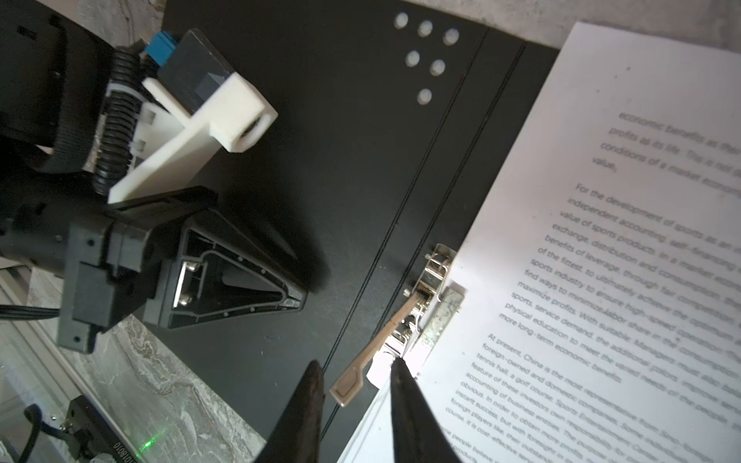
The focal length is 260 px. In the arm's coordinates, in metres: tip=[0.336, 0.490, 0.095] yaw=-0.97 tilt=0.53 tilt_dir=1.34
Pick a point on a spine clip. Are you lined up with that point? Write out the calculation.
Spine clip: at (430, 296)
Spot straight below the gripper: (394, 301)
Error right in the image ≈ 0.023 m
Error up in the image ≈ 0.006 m
Image right, in the arm's axes = (cos(yaw), sin(yaw)) = (cos(-0.97), sin(-0.97)) = (0.565, -0.825)
Image up, in the arm's axes = (-sin(yaw), cos(yaw)) = (0.825, 0.565)
Move = error right × image right + error up × image up = 0.023 × (0.565, -0.825) + 0.006 × (0.825, 0.565) = (0.018, -0.016) m
Target = tip + move = (0.336, 0.490) + (0.018, -0.016) = (0.354, 0.474) m
Distance to move = √(0.018² + (-0.016)²) = 0.024 m
Lined up (within 0.02 m)? 0.024 ≥ 0.02, so no
